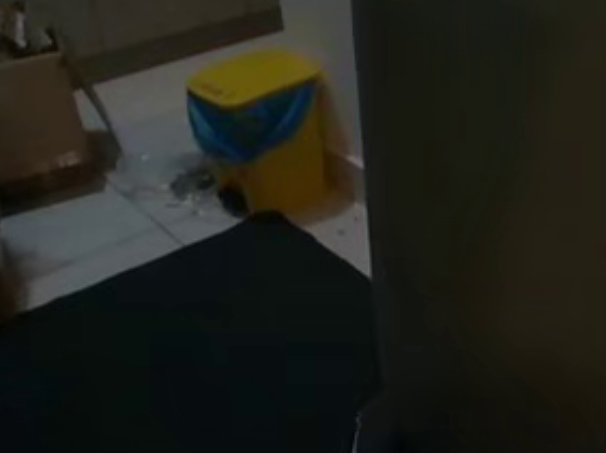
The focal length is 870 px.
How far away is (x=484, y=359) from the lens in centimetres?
6.7

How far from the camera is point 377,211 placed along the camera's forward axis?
0.071 meters

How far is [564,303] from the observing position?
2.50 inches

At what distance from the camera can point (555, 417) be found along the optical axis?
0.069 m

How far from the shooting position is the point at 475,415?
0.231 feet

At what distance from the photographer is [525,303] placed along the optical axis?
63 mm
